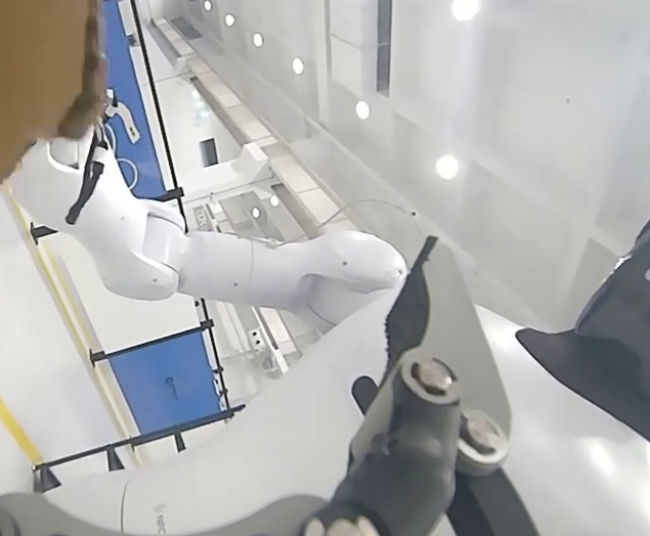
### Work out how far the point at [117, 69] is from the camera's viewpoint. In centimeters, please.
~260 centimeters

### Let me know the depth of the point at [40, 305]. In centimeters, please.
~289 centimeters

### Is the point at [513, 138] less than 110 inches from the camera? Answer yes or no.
no

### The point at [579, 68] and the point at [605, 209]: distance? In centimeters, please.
~112 centimeters

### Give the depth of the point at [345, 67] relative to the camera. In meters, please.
~6.12 meters

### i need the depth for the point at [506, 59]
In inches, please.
~182 inches

